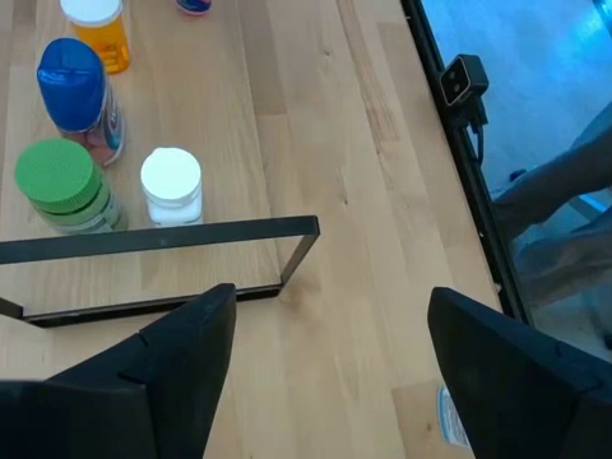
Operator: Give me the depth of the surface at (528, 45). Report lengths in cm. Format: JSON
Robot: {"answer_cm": 185}
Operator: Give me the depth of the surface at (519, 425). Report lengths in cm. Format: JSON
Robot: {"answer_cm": 7}
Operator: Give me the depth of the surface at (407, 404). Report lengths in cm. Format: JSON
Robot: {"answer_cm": 38}
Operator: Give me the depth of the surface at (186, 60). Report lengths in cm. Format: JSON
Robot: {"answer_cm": 41}
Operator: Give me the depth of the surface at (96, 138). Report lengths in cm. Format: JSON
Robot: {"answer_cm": 31}
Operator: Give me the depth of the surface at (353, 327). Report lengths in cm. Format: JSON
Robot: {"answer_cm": 40}
